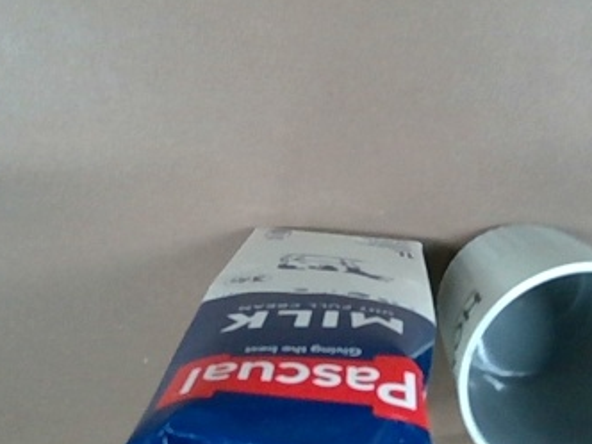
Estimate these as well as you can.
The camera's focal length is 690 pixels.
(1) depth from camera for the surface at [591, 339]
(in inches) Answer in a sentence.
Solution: Measured from the camera, the surface at [591, 339] is 11.9 inches away.
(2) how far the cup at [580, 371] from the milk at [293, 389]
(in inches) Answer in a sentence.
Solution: The segment joining the cup at [580, 371] and the milk at [293, 389] has a length of 8.0 inches.
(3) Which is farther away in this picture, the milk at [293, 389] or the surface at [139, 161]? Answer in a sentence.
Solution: Of the milk at [293, 389] and the surface at [139, 161], the one farther from the camera is the surface at [139, 161].
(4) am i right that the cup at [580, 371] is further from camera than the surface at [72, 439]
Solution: no
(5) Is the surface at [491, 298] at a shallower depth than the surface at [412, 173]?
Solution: yes
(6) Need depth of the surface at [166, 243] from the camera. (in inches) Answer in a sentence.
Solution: The surface at [166, 243] has a depth from the camera of 12.9 inches.
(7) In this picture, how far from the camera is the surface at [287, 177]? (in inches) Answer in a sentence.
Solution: The surface at [287, 177] appears at a camera distance of 12.5 inches.
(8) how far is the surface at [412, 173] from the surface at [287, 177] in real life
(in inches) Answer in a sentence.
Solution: From the surface at [287, 177] to the surface at [412, 173] it is 2.2 inches.
